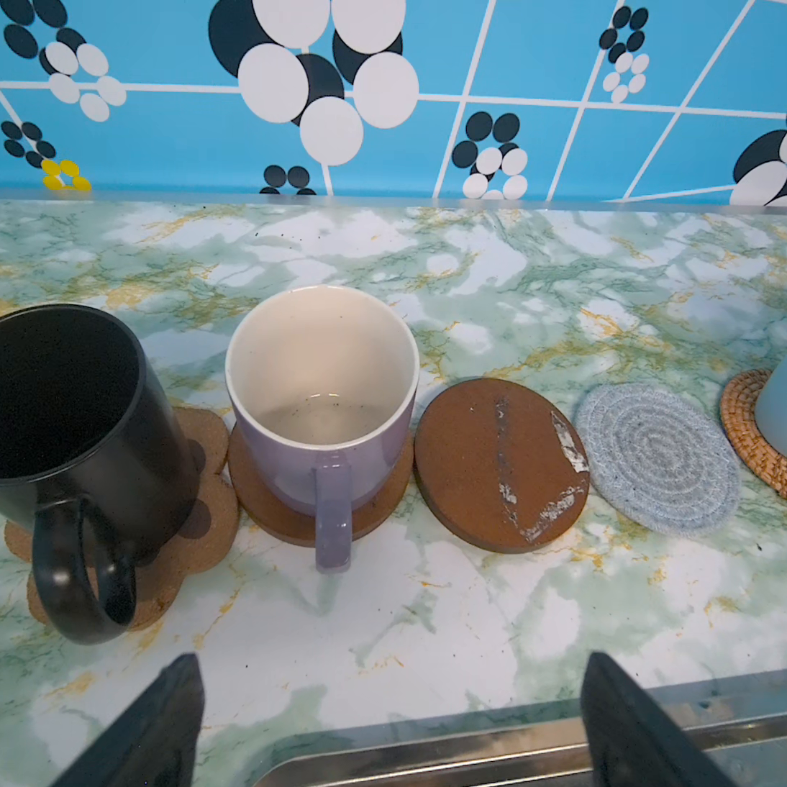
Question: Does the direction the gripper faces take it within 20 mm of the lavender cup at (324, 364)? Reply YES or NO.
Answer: NO

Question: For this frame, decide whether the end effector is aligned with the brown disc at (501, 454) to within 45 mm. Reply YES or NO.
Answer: NO

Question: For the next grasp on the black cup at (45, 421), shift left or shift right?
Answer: Left, that's it.

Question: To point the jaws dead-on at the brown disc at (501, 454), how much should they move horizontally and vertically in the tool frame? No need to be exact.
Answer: You'd move 72 mm right and 74 mm down.

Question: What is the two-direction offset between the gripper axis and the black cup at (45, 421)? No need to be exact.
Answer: It's 168 mm left and 28 mm down in the gripper's frame.

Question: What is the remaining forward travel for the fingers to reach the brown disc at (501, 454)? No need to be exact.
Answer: Approximately 191 mm.

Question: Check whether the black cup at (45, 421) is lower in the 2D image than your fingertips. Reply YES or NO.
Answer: NO.

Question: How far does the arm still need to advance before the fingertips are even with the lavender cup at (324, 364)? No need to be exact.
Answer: Approx. 194 mm.

